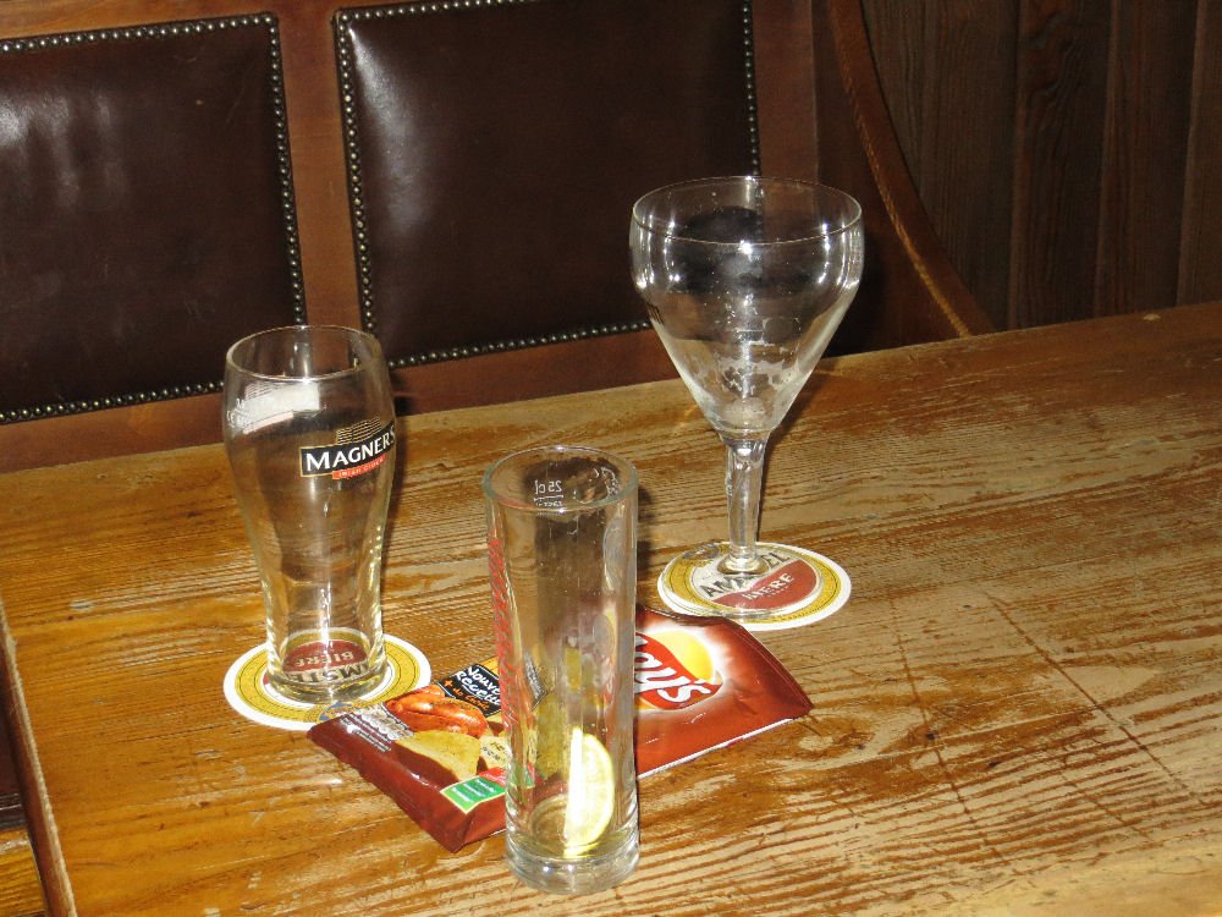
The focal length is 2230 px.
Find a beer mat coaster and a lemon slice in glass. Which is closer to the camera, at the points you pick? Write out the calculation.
Beer mat coaster: at (301, 713), depth ≈ 100.8 cm
Lemon slice in glass: at (588, 792), depth ≈ 88.2 cm
Depths: 88.2 < 100.8
Closer: lemon slice in glass
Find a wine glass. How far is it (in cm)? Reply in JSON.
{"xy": [743, 349], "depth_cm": 108.5}
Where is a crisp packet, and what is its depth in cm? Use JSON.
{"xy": [473, 743], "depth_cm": 96.1}
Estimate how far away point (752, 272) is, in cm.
106.0
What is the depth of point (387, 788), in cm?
94.3
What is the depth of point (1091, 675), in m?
1.01
